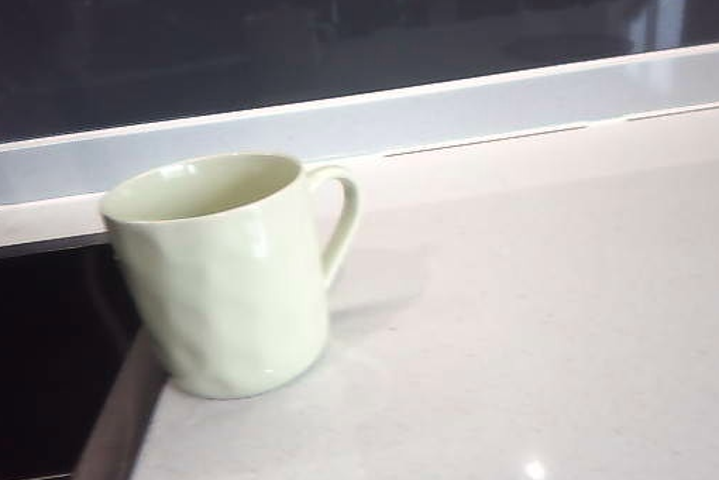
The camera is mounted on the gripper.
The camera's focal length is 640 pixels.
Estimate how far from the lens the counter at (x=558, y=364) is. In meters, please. 0.288 m from the camera.
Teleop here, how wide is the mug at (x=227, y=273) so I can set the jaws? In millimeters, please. I'd say 115 mm.
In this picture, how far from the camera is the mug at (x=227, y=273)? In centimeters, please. Close to 26.1 cm.
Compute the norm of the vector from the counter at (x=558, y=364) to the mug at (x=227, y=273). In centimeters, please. Around 15.0 cm.
